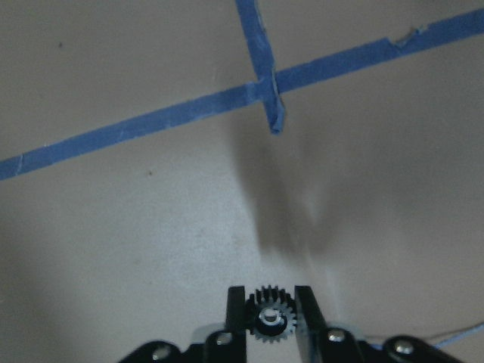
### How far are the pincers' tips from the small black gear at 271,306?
I estimate 0.007m.

